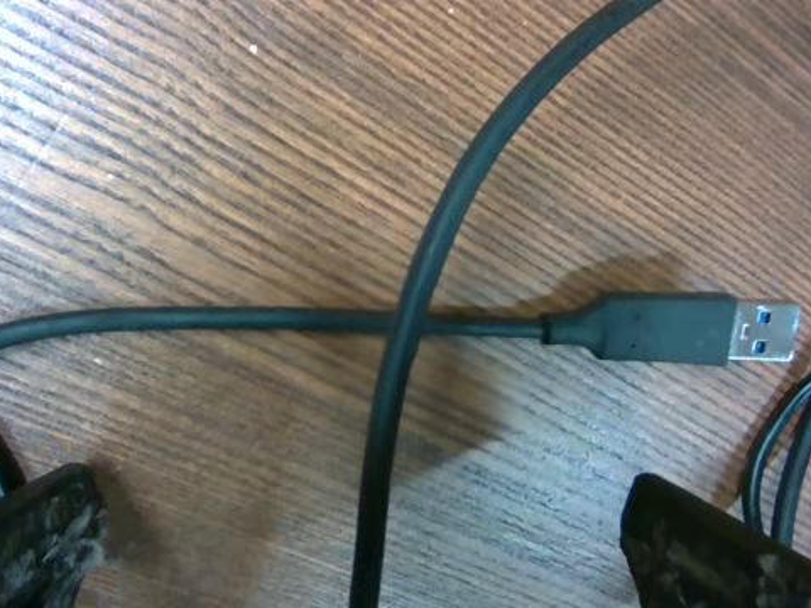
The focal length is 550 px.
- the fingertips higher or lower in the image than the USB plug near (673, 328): lower
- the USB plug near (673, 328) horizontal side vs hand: right
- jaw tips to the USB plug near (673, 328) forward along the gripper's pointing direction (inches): 1
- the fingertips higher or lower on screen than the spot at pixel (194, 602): higher
